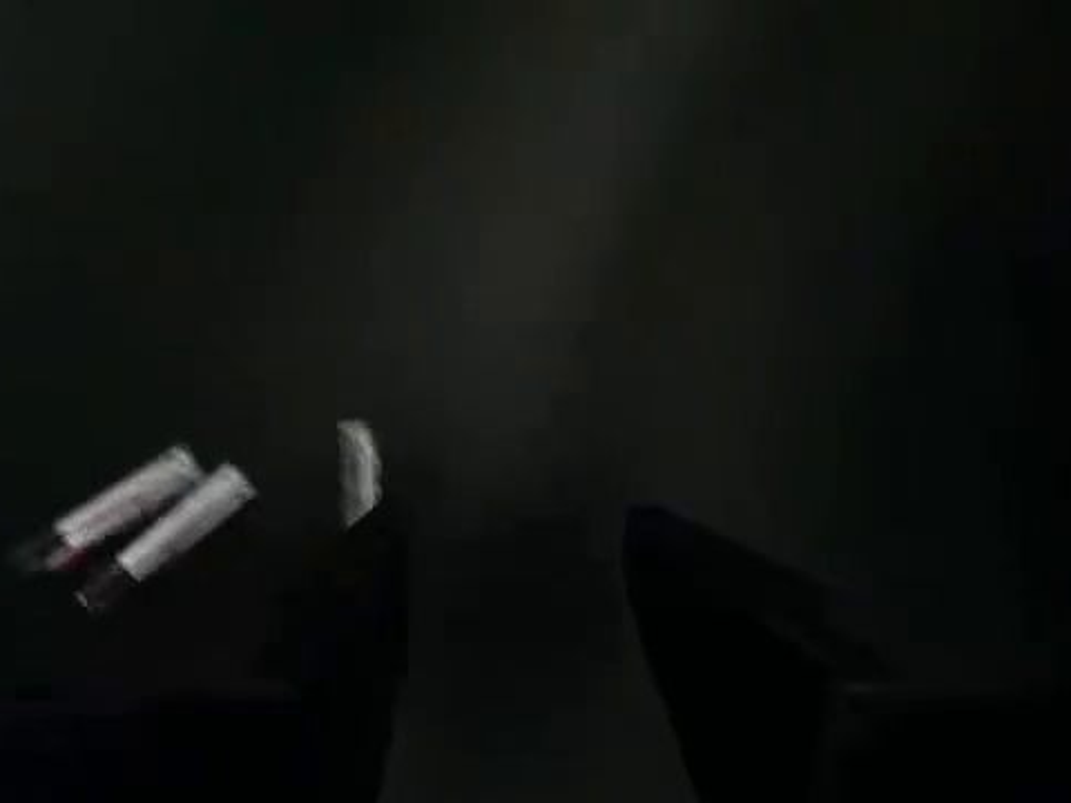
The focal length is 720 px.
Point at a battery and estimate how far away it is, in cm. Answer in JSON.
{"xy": [213, 502], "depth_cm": 16.9}
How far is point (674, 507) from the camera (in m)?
0.180
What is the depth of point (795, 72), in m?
0.200
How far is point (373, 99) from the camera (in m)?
0.187
